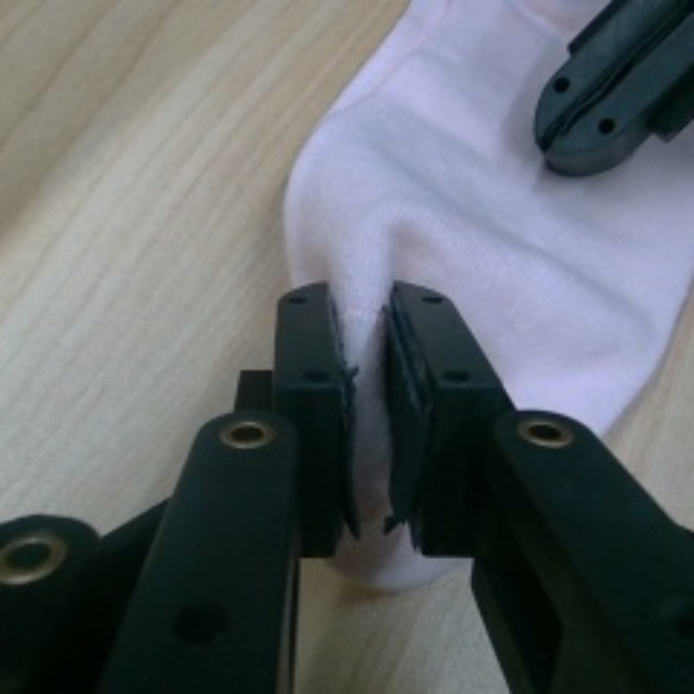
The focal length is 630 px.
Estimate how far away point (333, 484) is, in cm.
7.9
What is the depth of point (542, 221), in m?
0.123
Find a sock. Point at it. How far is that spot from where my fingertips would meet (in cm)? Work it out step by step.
Where the fingertips would meet: pixel (371, 358), depth: about 11.2 cm
Sock: pixel (429, 200), depth: about 10.8 cm
Ahead = object depth - fingertip depth = 10.8 - 11.2 = -0.4 cm
Right of the fingertips: about 1.0 cm
Down from the fingertips: about -2.7 cm
Distance = sqrt(ahead^2 + right^2 + down^2) = sqrt((-0.4)^2 + 1.0^2 + (-2.7)^2) = 2.9 cm
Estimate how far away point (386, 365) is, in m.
0.100
